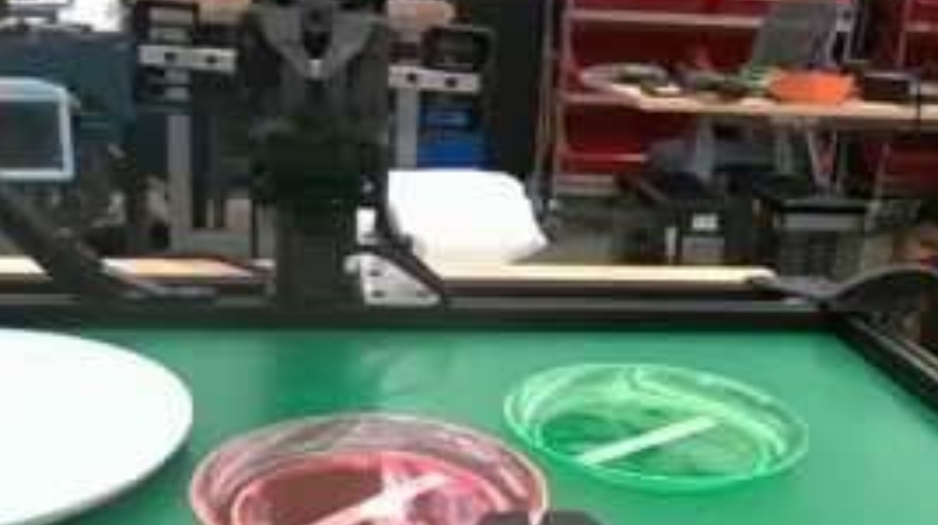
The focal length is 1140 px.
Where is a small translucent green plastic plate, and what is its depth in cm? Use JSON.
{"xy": [645, 425], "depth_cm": 60.1}
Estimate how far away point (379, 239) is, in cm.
78.2
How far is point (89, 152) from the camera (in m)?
2.855
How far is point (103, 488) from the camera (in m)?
0.487
